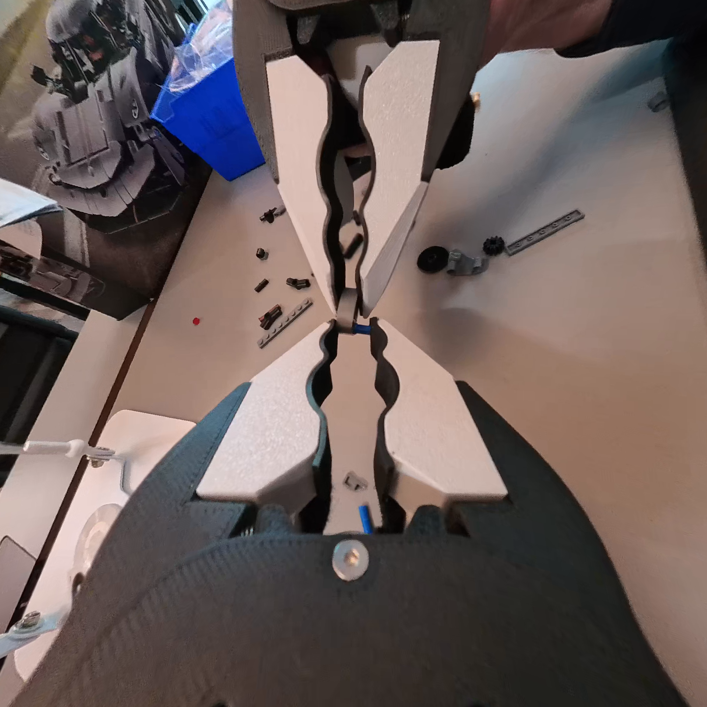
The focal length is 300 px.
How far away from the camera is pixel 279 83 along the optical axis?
0.11 meters

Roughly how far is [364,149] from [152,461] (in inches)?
12.26

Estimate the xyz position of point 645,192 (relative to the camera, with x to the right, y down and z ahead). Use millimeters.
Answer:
(178, -98, 181)

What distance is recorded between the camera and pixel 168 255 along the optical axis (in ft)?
1.34

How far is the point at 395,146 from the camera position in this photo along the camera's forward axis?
0.11 metres

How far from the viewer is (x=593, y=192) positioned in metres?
0.19

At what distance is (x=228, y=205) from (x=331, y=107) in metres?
0.34

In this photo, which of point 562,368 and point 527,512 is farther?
point 562,368

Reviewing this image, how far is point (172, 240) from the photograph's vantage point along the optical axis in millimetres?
414

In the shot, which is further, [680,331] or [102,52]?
[102,52]

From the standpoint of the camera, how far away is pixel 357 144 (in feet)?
0.48

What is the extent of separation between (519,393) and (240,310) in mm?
263

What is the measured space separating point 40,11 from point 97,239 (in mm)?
210

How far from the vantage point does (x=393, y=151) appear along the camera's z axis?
11.2cm

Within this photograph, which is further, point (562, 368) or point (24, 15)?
point (24, 15)

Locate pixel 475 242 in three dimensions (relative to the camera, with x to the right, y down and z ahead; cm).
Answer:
(9.0, -8.2, 21.9)

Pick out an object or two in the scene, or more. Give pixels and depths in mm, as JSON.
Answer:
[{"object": "small blue pin", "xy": [361, 328], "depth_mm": 144}, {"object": "bench", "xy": [573, 344], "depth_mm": 169}, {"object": "long grey plate", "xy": [545, 232], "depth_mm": 196}, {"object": "black gear", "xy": [492, 245], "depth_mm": 203}]

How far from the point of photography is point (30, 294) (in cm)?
145.5
